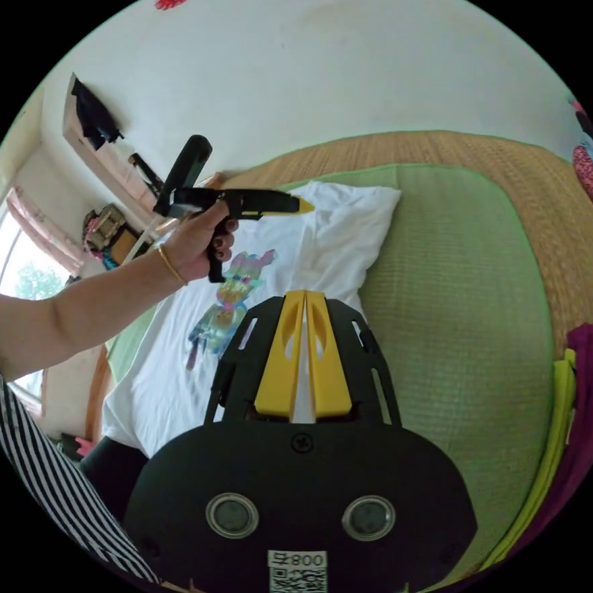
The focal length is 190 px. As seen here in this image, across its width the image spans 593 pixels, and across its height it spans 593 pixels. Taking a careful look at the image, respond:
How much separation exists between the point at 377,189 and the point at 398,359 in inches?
14.25

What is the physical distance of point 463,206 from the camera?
0.258 meters

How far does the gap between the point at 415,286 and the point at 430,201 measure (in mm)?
213

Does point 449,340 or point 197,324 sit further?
point 197,324

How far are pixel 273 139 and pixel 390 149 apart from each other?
58.9 cm

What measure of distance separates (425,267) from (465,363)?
152 mm

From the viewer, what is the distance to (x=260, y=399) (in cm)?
6.1

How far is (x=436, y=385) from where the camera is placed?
0.565 ft

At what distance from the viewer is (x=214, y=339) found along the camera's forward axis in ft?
1.221

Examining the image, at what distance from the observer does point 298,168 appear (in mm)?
634

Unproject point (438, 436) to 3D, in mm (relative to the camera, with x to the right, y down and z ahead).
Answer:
(160, 159, 140)

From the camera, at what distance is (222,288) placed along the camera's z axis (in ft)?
1.484

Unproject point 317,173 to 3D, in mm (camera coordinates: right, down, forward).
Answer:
(66, -405, 550)

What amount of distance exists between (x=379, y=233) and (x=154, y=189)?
1.926 metres

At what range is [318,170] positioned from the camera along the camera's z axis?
559 millimetres

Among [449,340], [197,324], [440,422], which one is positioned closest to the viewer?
[440,422]

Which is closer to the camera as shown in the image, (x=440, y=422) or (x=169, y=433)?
(x=440, y=422)

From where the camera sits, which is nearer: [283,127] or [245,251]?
[245,251]

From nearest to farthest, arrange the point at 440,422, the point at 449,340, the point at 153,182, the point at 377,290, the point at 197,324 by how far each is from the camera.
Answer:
the point at 440,422 → the point at 449,340 → the point at 377,290 → the point at 197,324 → the point at 153,182

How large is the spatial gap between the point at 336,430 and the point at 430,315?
0.781 feet

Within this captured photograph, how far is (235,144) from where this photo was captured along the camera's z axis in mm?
817

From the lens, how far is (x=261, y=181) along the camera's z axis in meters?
0.729

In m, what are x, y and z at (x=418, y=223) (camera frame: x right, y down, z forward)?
(0.223, -0.135, 0.290)
